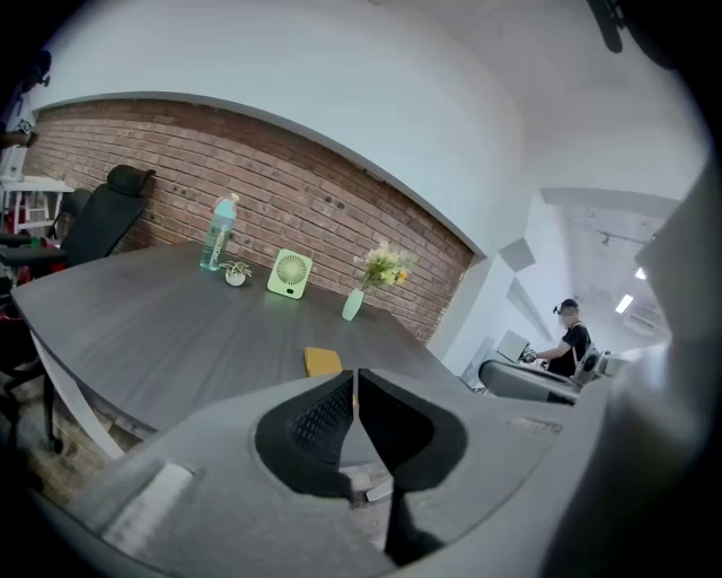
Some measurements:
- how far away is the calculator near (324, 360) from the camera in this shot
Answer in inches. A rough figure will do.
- The camera is 14 inches from the calculator near (324, 360).
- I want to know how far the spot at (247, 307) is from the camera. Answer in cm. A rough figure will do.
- Maybe 42 centimeters.
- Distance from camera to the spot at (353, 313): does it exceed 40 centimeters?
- yes
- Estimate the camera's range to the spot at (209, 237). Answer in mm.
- It's roughly 457 millimeters from the lens.
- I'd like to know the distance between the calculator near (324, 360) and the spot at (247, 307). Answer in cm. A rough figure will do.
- Estimated: 27 centimeters.
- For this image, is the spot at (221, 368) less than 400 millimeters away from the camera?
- yes
